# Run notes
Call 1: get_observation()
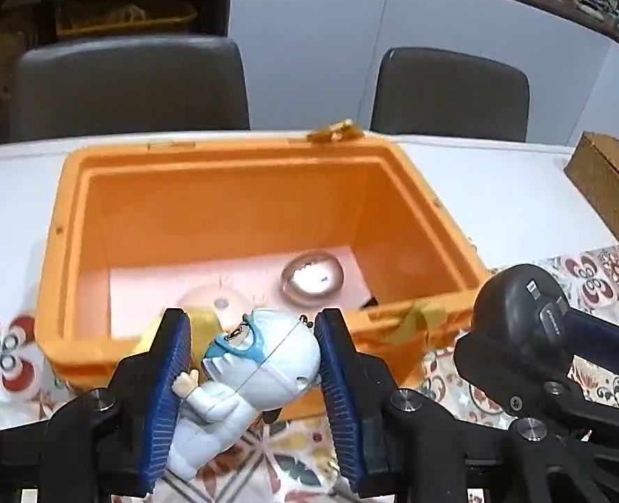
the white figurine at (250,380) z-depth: 98 mm
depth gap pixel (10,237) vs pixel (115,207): 62 mm
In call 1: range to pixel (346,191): 408 mm
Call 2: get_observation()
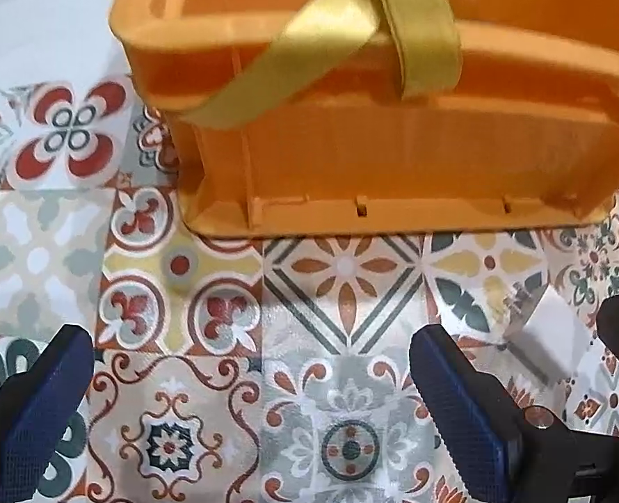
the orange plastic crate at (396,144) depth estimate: 176 mm
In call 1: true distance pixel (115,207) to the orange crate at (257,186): 126 mm
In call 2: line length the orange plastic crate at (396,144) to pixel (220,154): 76 mm
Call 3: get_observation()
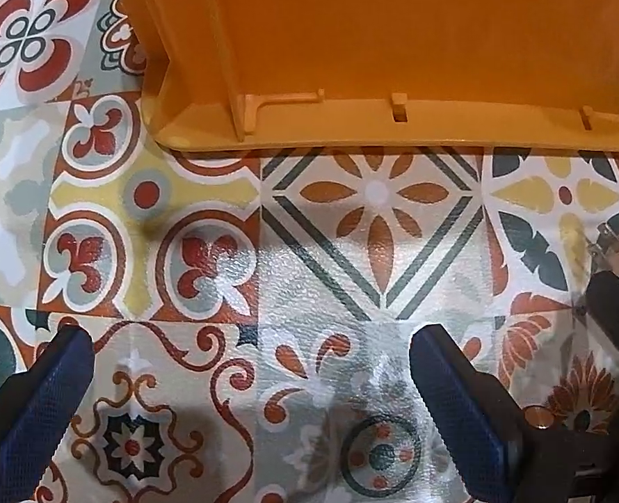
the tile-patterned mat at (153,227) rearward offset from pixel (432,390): 54 mm
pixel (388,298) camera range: 157 mm
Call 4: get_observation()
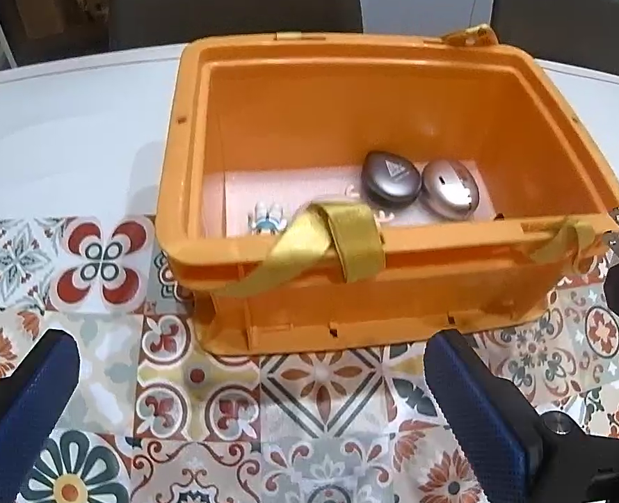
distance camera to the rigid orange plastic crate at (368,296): 274 mm
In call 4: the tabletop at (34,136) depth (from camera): 421 mm
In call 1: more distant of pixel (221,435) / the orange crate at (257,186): the orange crate at (257,186)
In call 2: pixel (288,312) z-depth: 227 mm
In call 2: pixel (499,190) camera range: 233 mm
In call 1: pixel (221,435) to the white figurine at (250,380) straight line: 17 mm
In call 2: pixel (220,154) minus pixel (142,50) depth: 72 mm
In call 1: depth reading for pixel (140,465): 64 mm
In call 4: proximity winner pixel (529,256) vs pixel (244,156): pixel (529,256)
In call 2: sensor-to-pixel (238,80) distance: 114 mm
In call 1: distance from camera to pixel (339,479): 313 mm
